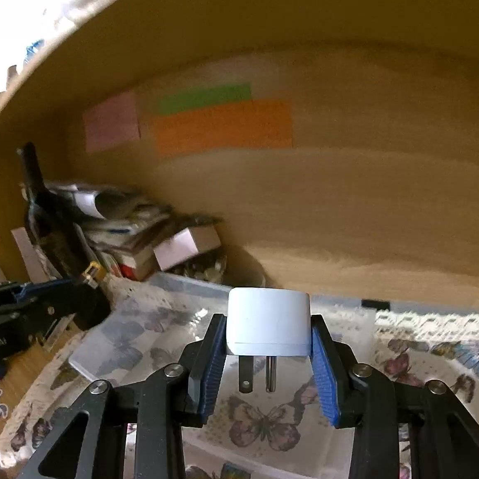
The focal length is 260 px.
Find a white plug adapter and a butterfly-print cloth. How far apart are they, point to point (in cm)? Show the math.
White plug adapter: at (268, 322), depth ≈ 10.4 cm
Butterfly-print cloth: at (458, 371), depth ≈ 20.8 cm
Offset in the image plane ≈ 23.9 cm
Depth offset = 20.8 − 10.4 = 10.4 cm
Straight-line distance = √(offset in the image plane² + depth offset²) = √(23.9² + 10.4²) = 26.1 cm
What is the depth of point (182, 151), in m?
0.33
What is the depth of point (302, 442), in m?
0.18
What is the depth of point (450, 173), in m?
0.24
